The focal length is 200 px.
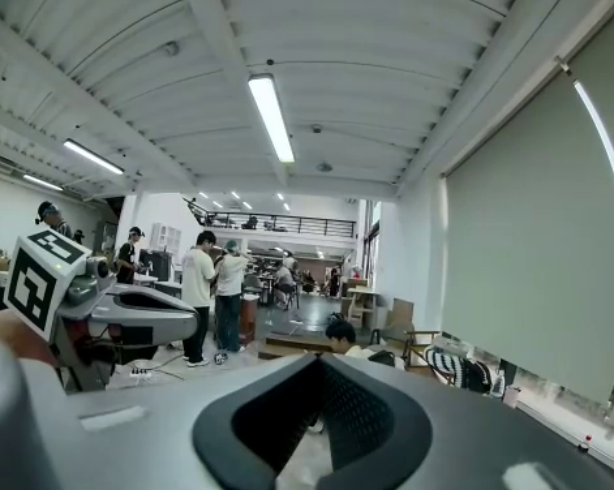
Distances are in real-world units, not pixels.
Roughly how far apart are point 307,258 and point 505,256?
14.365ft

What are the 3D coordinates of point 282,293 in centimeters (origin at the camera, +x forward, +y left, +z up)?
(473.8, 62.0, -119.5)

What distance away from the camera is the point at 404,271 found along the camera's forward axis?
8.625ft

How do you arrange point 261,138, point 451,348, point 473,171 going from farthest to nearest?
1. point 261,138
2. point 473,171
3. point 451,348

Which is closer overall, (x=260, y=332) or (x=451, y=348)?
(x=451, y=348)

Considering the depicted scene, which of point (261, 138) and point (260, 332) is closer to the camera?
point (261, 138)

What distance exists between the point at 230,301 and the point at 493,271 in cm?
303.7

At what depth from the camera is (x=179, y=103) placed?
1.765m

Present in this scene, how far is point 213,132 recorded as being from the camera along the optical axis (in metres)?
2.310

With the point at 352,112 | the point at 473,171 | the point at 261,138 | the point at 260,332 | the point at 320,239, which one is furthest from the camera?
the point at 320,239

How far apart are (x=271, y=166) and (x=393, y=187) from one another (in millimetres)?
2071

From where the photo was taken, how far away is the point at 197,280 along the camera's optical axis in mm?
2245

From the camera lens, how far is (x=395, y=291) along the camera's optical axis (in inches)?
112.71

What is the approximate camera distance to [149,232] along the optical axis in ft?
13.386

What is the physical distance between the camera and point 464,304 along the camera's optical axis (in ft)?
4.794

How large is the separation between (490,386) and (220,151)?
3943mm

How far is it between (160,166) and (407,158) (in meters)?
3.861

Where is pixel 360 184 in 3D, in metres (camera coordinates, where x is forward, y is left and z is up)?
(3.252, -0.903, 1.052)

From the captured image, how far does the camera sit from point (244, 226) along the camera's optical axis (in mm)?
5184

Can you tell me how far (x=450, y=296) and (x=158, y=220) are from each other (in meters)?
5.868

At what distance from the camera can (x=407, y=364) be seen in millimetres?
1557

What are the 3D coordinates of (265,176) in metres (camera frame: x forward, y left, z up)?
(3.457, 0.752, 1.229)

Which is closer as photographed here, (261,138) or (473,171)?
(473,171)
